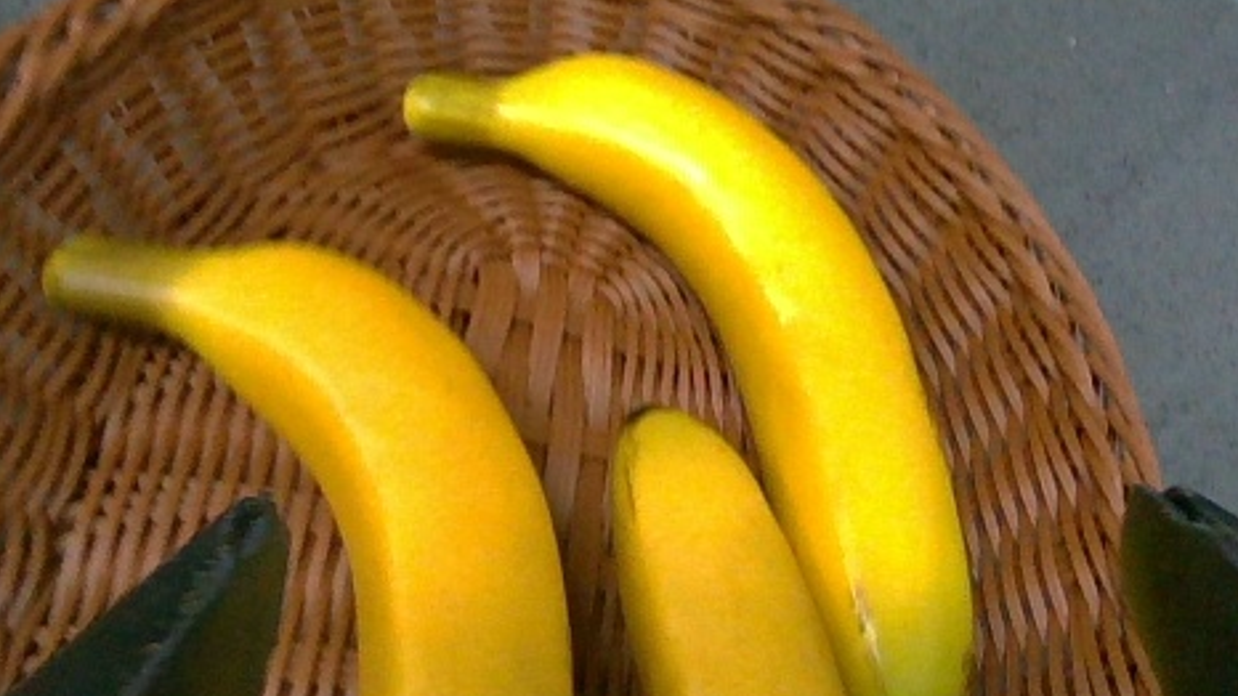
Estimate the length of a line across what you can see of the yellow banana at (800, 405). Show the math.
Physical span ≈ 16.5 cm
Edge pixels: (548, 64), (971, 636)
Span in the image = √((971 − 548)² + (636 − 64)²) = 711 px
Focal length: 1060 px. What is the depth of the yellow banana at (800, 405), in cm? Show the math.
Distance from the camera = focal length × physical span ÷ span in the image = 1060 × 16.5 ÷ 711 = 24.6 cm
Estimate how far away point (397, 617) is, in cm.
18.3
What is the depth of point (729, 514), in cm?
21.3
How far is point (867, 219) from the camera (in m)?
0.28
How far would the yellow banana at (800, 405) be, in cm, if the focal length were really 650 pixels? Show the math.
Distance from the camera = focal length × physical span ÷ span in the image = 650 × 16.5 ÷ 711 = 15.1 cm
